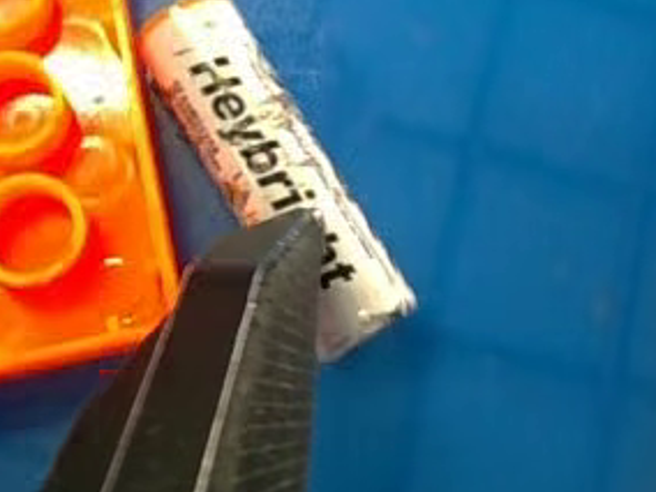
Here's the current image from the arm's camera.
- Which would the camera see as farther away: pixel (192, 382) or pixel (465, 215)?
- pixel (465, 215)
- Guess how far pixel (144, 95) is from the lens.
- ~11.9 cm
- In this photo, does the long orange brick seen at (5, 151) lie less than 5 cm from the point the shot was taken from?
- no
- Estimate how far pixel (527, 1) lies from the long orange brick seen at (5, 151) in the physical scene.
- ~7.7 cm
